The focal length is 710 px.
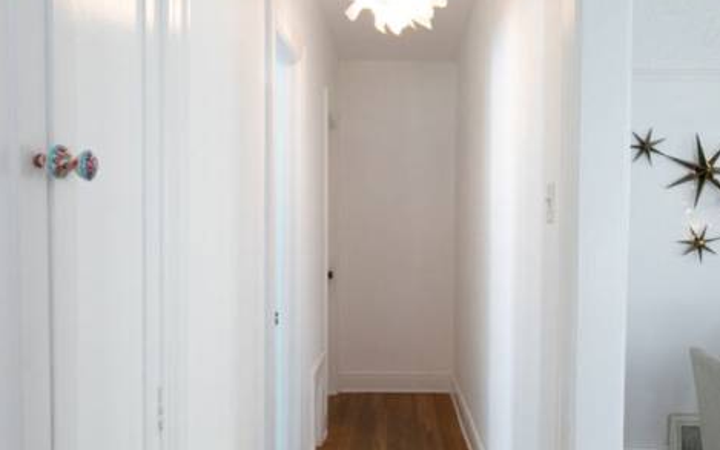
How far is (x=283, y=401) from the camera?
313 cm

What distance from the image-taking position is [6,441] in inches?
31.1

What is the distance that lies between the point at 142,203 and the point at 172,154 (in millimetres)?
166

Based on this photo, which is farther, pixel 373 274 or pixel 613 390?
pixel 373 274

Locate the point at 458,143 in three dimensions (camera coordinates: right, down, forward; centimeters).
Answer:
(73, -60, 523)

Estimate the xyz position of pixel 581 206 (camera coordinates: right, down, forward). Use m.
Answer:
(0.54, -0.04, 1.72)

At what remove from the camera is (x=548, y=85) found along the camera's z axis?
82.5 inches

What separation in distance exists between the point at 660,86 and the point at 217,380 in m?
3.04

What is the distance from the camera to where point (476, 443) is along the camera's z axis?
3.84 metres

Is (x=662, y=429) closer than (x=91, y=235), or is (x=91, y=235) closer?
(x=91, y=235)

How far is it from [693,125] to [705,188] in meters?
0.35

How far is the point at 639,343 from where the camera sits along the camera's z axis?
149 inches

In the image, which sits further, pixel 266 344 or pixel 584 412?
pixel 266 344

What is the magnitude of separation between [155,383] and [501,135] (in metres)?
2.21

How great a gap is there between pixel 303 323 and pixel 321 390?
2.85 feet

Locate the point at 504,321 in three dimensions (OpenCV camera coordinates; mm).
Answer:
(617, 414, 2991)

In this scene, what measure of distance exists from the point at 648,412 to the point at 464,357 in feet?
4.00

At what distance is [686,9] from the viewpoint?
10.6 feet

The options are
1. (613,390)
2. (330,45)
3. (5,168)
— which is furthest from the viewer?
(330,45)

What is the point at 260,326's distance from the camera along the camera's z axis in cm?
233

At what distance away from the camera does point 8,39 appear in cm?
80

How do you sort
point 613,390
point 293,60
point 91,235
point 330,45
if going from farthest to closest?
point 330,45 → point 293,60 → point 613,390 → point 91,235

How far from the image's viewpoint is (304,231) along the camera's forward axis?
136 inches
